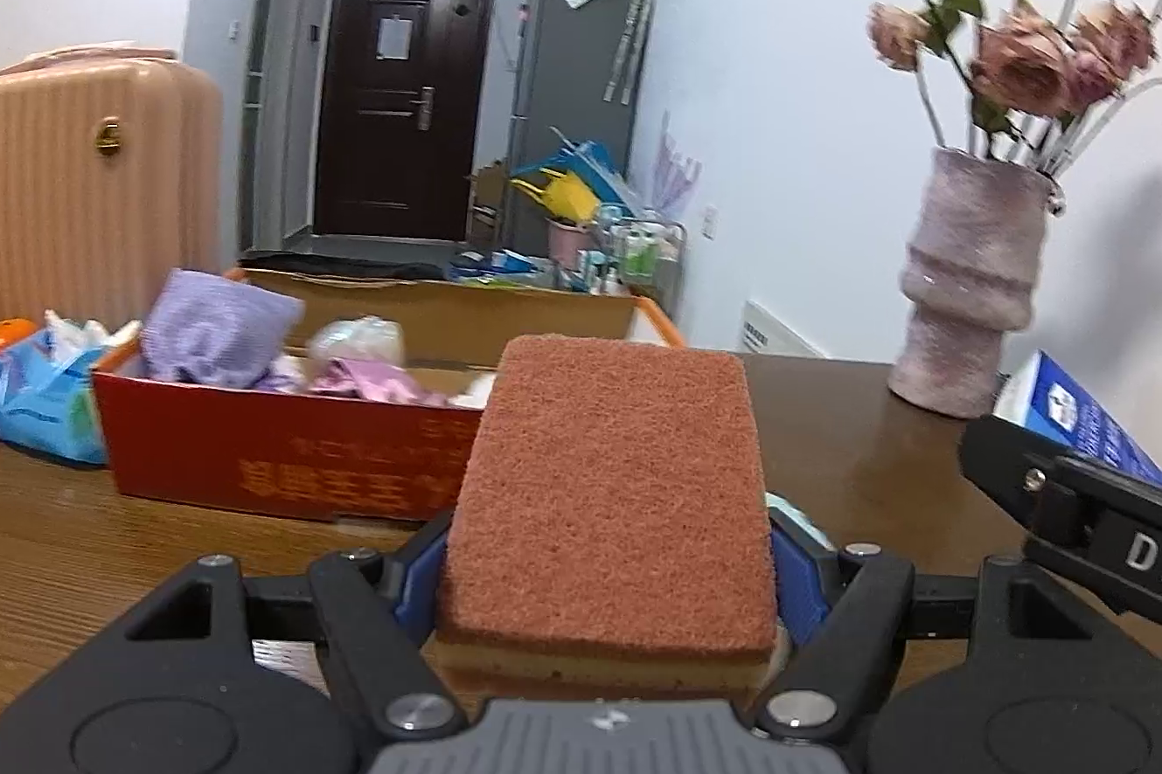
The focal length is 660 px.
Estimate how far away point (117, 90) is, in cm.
33.6
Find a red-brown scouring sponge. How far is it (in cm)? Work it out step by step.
Pixel: (613, 494)
Edges: (453, 517), (768, 517)
Size in the image = 768 - 453 = 315 px
Actual size ≈ 6.4 cm
Distance = focal length * actual size / size in the image = 660 * 6.4 / 315 = 13.4 cm
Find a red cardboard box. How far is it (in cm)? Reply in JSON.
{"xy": [285, 459], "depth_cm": 27.9}
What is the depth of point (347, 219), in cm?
446.0
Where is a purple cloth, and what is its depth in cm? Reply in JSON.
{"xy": [215, 328], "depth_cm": 31.3}
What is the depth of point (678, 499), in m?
0.133
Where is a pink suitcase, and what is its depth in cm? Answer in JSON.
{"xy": [66, 189], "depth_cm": 34.7}
